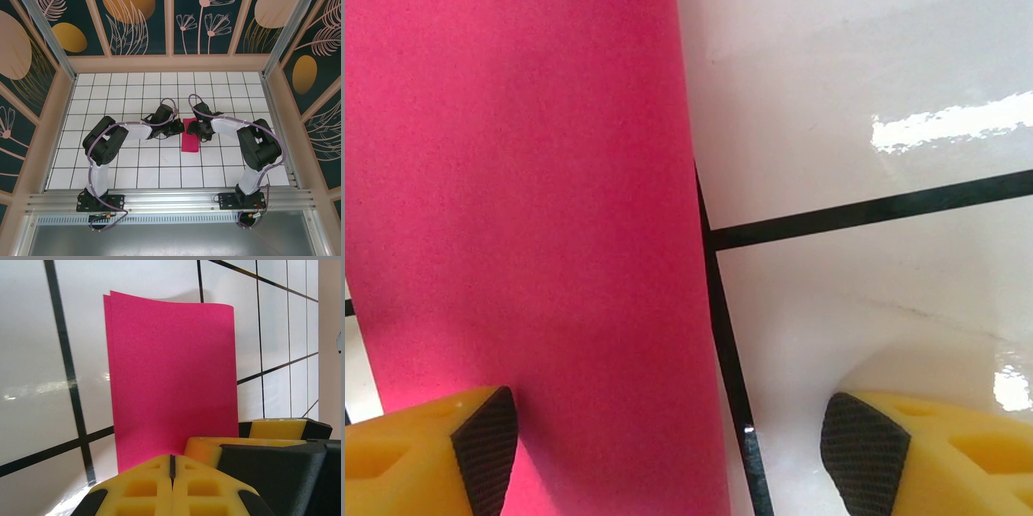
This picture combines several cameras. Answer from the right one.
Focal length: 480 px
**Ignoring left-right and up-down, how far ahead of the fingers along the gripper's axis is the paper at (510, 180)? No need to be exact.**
2 centimetres from the fingertips.

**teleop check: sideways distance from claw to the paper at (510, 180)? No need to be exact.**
Close to 3 centimetres left.

